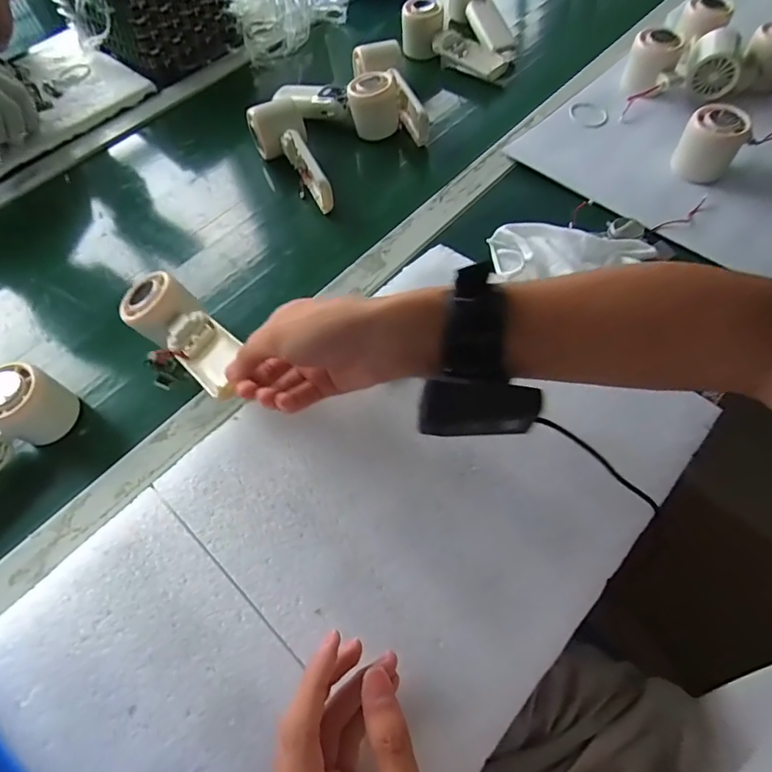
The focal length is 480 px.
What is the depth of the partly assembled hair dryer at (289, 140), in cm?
54.8
